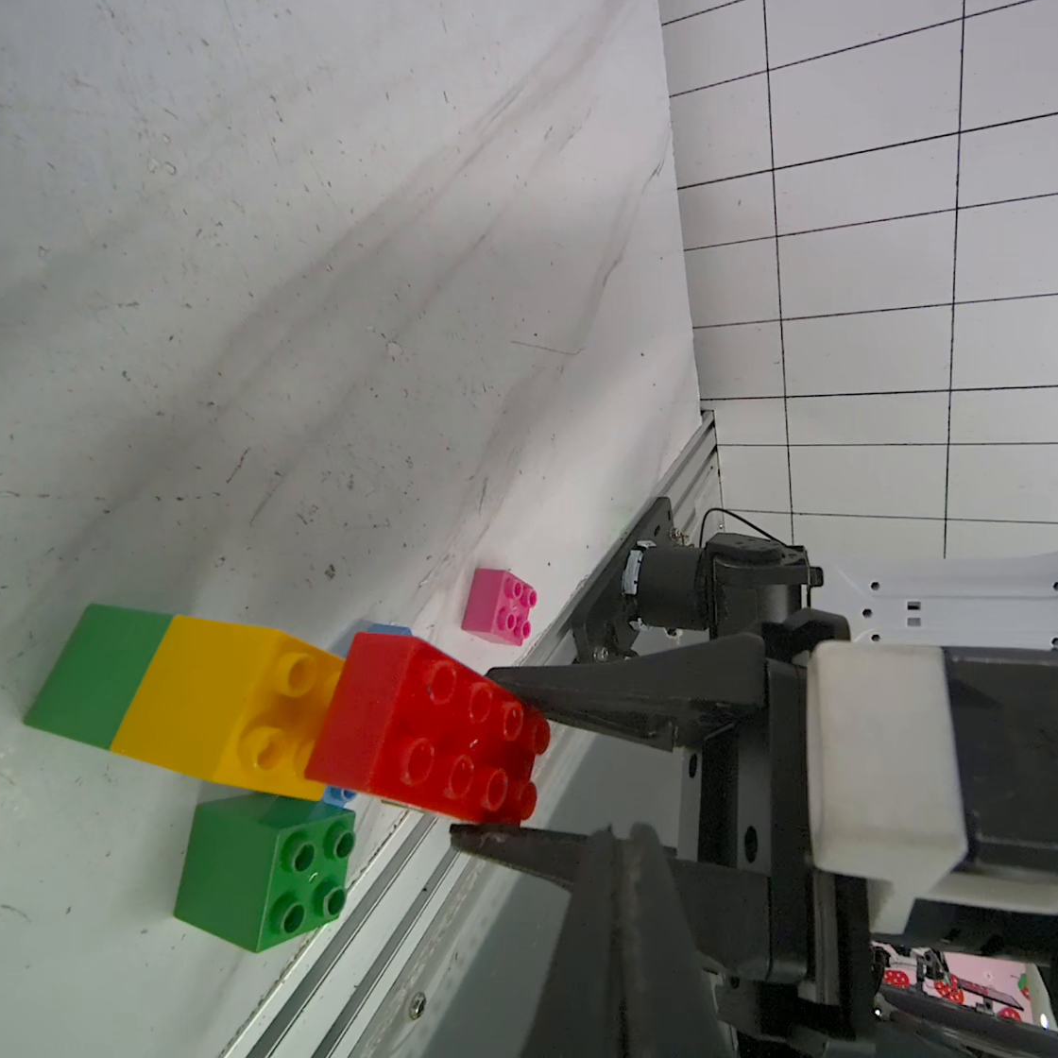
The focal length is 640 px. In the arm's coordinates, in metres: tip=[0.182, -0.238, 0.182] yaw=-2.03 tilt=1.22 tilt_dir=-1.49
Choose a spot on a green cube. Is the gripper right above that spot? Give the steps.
Green cube: at (260, 890)
Going straight down, the gripper lands at: (163, 757)
Error right in the image ≈ 0.047 m
Error up in the image ≈ -0.054 m
Image right, in the arm's axes = (cos(yaw), sin(yaw)) = (cos(-2.03), sin(-2.03)) = (-0.443, -0.896)
Image up, in the arm's axes = (-sin(yaw), cos(yaw)) = (0.896, -0.443)
Move = error right × image right + error up × image up = 0.047 × (-0.443, -0.896) + (-0.054) × (0.896, -0.443) = (-0.069, -0.018) m
Target = tip + move = (0.182, -0.238) + (-0.069, -0.018) = (0.113, -0.256) m
Distance to move = √((-0.069)² + (-0.018)²) = 0.071 m
Lined up (within 0.02 m)? 0.071 ≥ 0.02, so no
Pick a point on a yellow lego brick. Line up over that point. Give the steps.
Yellow lego brick: at (235, 693)
Going straight down, the gripper lands at: (163, 757)
Error right in the image ≈ 0.009 m
Error up in the image ≈ 0.012 m
Image right, in the arm's axes = (cos(yaw), sin(yaw)) = (cos(-2.03), sin(-2.03)) = (-0.443, -0.896)
Image up, in the arm's axes = (-sin(yaw), cos(yaw)) = (0.896, -0.443)
Move = error right × image right + error up × image up = 0.009 × (-0.443, -0.896) + 0.012 × (0.896, -0.443) = (0.007, -0.013) m
Target = tip + move = (0.182, -0.238) + (0.007, -0.013) = (0.189, -0.251) m
Distance to move = √(0.007² + (-0.013)²) = 0.015 m
Lined up before the move (within 0.02 m)? 0.015 < 0.02, so yes
